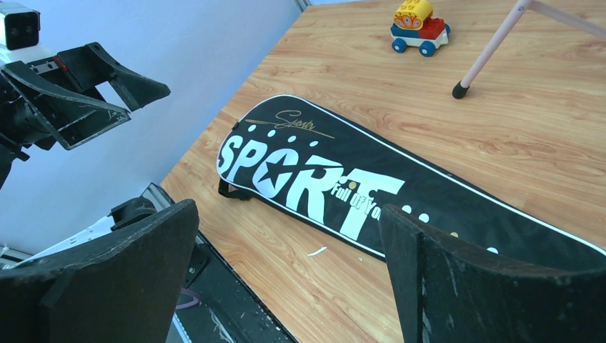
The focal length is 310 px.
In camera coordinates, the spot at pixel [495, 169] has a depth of 394 millimeters.
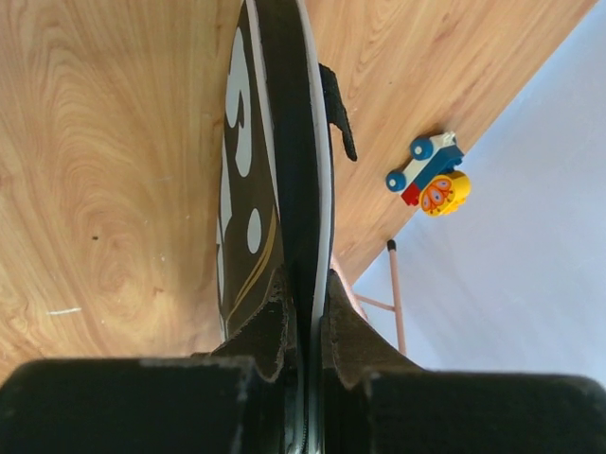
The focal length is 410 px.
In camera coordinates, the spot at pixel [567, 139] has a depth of 534 millimeters.
